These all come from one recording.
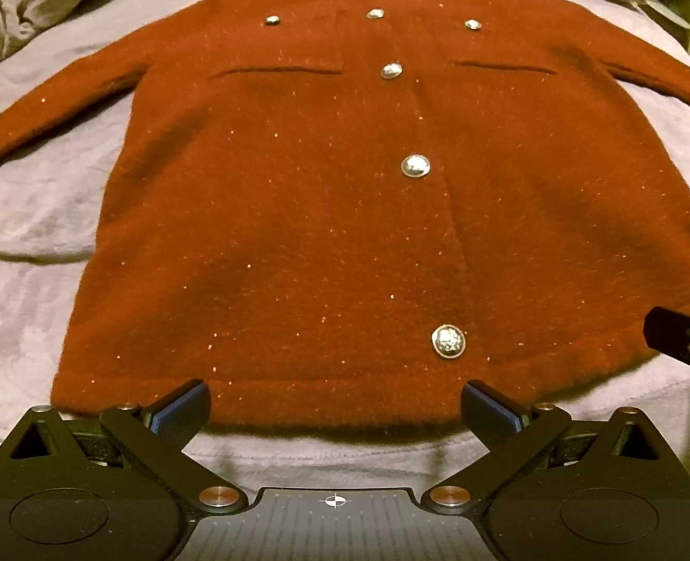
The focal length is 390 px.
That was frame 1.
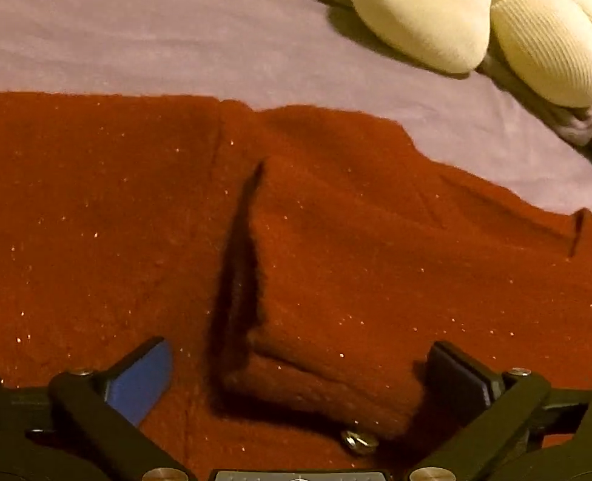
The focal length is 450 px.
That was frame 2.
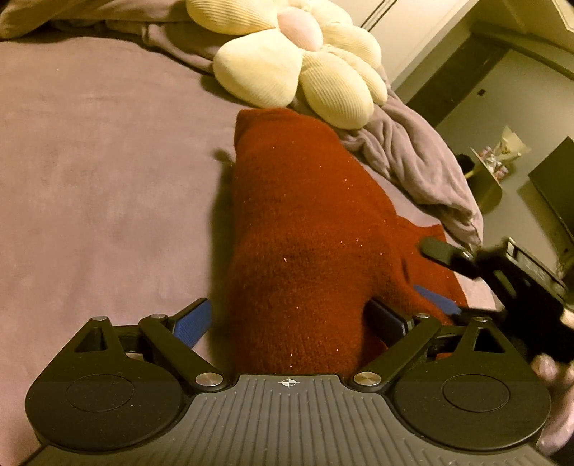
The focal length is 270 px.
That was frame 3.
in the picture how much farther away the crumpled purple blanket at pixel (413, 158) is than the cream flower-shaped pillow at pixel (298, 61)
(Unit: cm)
6.9 centimetres
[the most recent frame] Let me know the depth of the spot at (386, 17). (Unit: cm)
132.7 centimetres
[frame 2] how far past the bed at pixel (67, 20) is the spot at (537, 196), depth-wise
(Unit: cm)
6.6 centimetres
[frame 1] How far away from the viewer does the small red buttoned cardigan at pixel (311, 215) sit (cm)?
22.0 centimetres
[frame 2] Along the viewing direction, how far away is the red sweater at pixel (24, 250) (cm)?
13.0 centimetres
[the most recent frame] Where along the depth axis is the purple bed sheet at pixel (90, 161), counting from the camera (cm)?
18.3 centimetres
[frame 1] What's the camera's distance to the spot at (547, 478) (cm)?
6.1 centimetres
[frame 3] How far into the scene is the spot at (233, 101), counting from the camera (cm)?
38.1 centimetres
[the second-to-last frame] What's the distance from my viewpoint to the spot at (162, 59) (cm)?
25.3 centimetres
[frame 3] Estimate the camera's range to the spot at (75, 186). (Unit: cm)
16.3 centimetres
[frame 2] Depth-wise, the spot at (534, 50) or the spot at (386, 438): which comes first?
the spot at (386, 438)
